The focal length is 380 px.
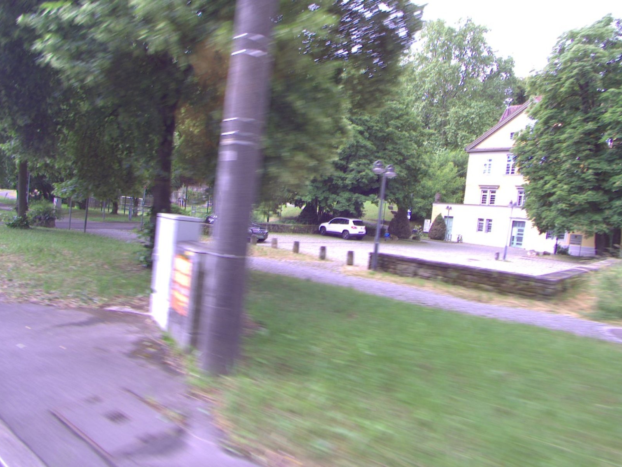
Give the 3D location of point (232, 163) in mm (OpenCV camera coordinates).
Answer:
(-665, -572, 3327)

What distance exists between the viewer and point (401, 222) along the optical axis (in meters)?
37.8

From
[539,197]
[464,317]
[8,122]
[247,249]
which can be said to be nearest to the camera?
[247,249]

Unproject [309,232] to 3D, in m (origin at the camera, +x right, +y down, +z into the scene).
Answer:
(-0.11, -0.04, 32.38)

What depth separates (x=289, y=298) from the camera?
22.4 ft

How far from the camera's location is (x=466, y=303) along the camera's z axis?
958cm

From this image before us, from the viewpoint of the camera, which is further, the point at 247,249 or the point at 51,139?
the point at 51,139

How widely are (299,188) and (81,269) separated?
513 cm

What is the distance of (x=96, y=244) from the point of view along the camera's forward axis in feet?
45.8

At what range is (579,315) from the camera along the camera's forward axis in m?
8.89

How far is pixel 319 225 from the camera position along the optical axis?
36.5 m

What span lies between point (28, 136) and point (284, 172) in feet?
23.9

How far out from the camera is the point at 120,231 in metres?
23.4

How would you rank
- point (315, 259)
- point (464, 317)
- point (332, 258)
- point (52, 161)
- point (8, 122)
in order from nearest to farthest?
point (464, 317)
point (8, 122)
point (52, 161)
point (315, 259)
point (332, 258)

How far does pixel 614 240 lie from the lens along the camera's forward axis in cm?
3096

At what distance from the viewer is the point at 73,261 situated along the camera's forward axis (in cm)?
906

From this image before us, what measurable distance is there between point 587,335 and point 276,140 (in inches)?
237

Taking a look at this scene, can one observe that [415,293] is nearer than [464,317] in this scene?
No

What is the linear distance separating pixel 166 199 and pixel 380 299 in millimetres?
5126

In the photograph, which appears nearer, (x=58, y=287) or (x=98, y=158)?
(x=58, y=287)

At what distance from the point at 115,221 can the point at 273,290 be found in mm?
25684

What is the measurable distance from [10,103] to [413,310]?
825cm

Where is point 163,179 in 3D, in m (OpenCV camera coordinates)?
(-3.17, -1.11, 8.48)
